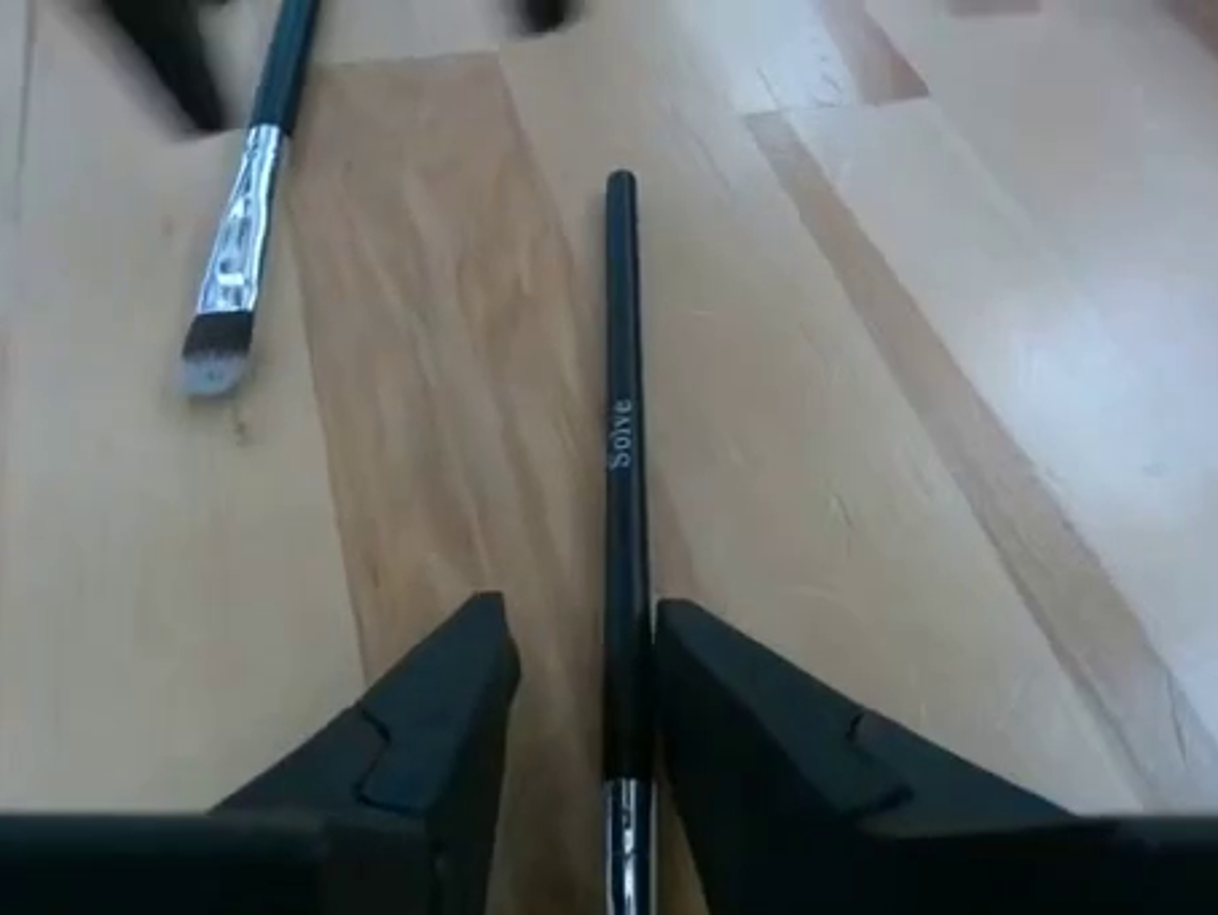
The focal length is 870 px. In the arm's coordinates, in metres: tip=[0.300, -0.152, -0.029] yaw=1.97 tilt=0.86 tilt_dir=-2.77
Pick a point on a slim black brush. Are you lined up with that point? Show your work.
Slim black brush: at (621, 460)
Where the gripper would land, going straight down: (585, 644)
Error right in the picture: about 0.004 m
Error up in the picture: about 0.021 m
Picture right, in the arm's axes = (cos(yaw), sin(yaw)) = (cos(1.97), sin(1.97)) = (-0.389, 0.921)
Picture up, in the arm's axes = (-sin(yaw), cos(yaw)) = (-0.921, -0.389)
Move = error right * picture right + error up * picture up = 0.004 * (-0.389, 0.921) + 0.021 * (-0.921, -0.389) = (-0.021, -0.004) m
New position = tip + move = (0.300, -0.152) + (-0.021, -0.004) = (0.279, -0.156) m
Length of the move = sqrt((-0.021)^2 + (-0.004)^2) = 0.021 m
Lined up (within 0.02 m)? 0.021 >= 0.02, so no
